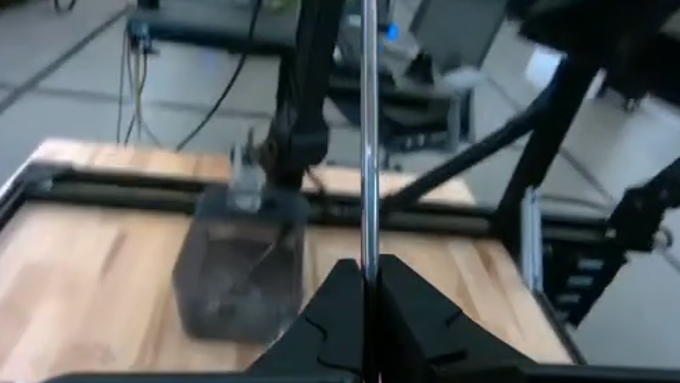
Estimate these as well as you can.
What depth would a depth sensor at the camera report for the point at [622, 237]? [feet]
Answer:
2.6 ft.
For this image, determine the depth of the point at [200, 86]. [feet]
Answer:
Close to 10.4 ft.
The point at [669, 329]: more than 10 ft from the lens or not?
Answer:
no
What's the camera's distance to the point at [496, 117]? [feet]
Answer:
Close to 10.9 ft.
